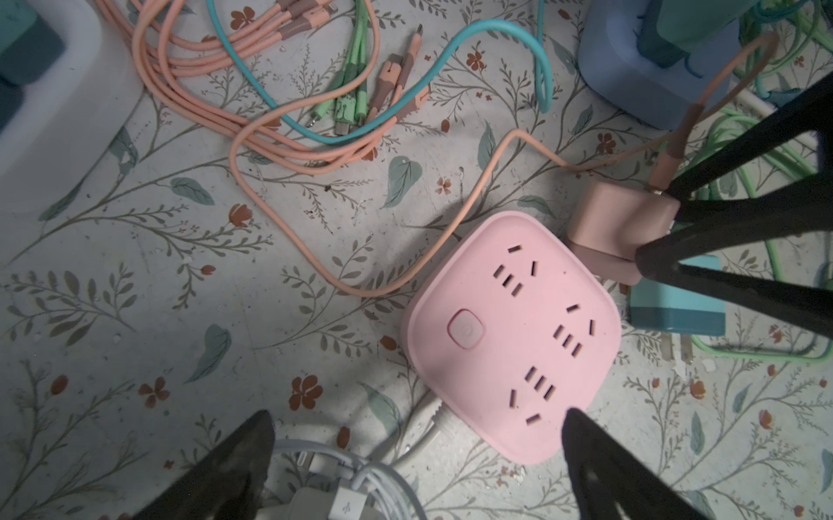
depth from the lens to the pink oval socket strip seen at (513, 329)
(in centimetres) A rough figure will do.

It's about 14 centimetres away.

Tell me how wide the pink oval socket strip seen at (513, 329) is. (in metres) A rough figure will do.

roughly 0.10 metres

